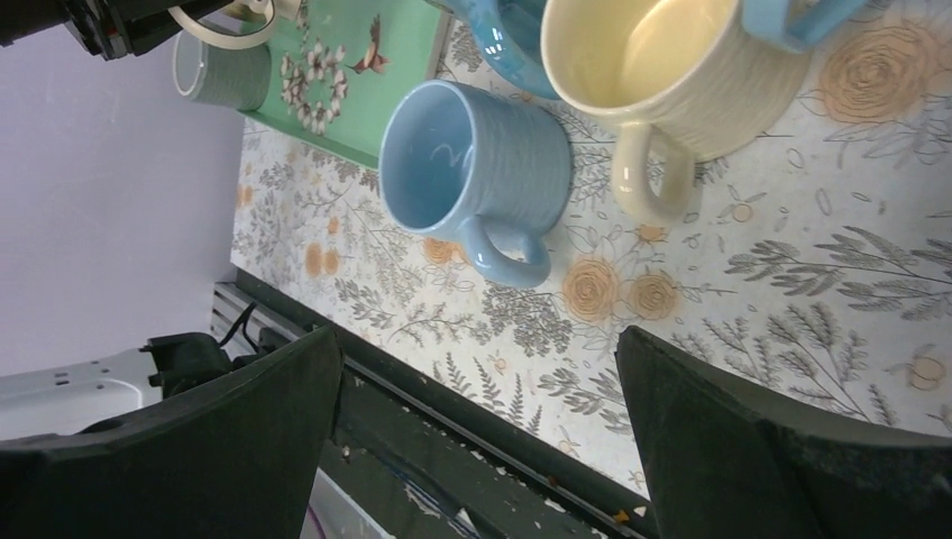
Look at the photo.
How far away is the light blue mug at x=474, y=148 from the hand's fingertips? 139 millimeters
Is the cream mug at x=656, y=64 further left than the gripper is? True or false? false
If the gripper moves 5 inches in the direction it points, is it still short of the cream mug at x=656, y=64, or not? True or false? true
